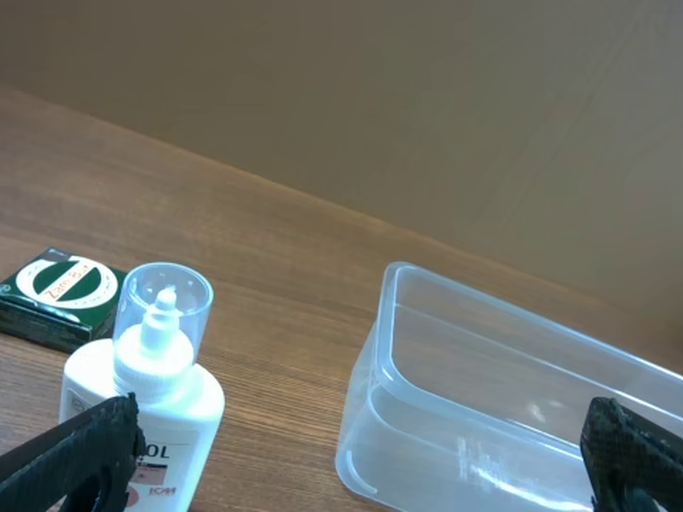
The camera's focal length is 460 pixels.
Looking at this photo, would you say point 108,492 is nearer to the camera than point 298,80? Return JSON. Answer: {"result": true}
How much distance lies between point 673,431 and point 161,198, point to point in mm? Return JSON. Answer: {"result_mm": 506}
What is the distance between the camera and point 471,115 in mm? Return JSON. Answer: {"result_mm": 551}
